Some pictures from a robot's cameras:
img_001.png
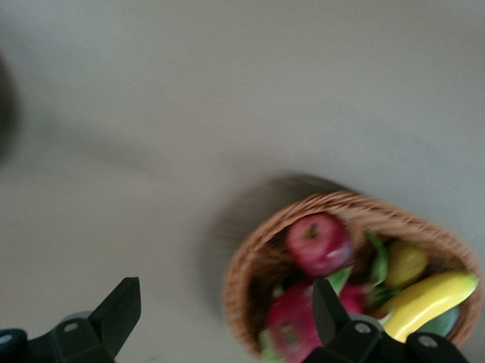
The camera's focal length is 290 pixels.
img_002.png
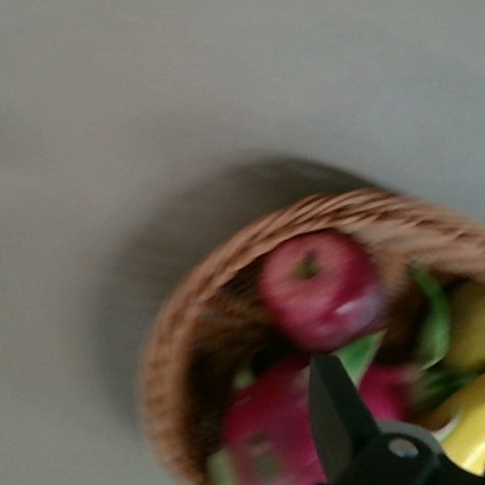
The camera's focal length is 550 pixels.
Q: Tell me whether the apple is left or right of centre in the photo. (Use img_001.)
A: right
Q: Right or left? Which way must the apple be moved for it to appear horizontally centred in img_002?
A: left
